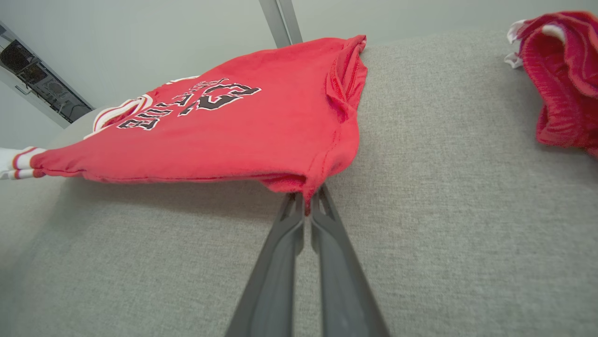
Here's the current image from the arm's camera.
Q: distance from camera to the spot at pixel (x=76, y=80)?
A: 91.5 cm.
Q: Distance of the spot at pixel (x=434, y=78) from the lens?
A: 22.4 cm.
Q: What is the true 3D distance from the spot at pixel (x=494, y=315) to the spot at pixel (x=264, y=206)?
A: 14.9 cm.
